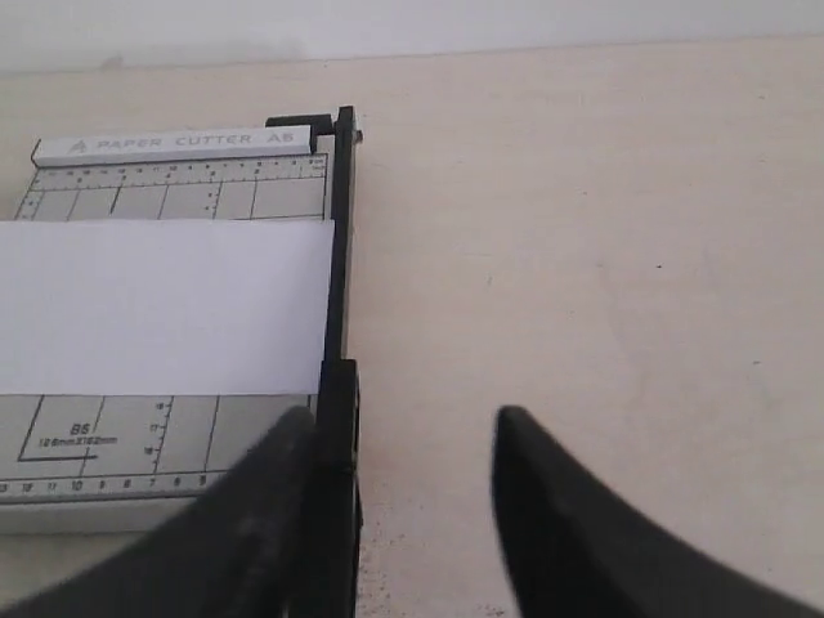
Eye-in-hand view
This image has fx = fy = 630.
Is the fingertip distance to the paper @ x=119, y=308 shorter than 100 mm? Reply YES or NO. NO
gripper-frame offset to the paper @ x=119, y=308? left by 139 mm, down by 49 mm, forward by 187 mm
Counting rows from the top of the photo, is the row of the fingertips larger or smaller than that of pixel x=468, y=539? smaller
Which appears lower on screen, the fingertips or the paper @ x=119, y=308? the fingertips
